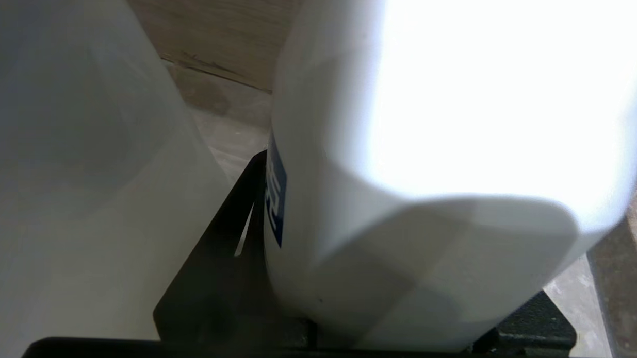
The depth offset of point (242, 153) relative to point (50, 315) is 14.6 centimetres.
Straight-line distance, point (626, 279) to point (211, 11): 44.2 centimetres.
Weighing point (211, 11) against point (181, 82) for camera distance, the nearer is point (211, 11).
Of point (67, 298) and point (626, 279), the more remote from the camera is point (626, 279).
The distance from the camera to point (104, 306) is 22.5 centimetres.
The 3D distance between point (67, 298) and point (242, 153) comes to 19.5 centimetres.
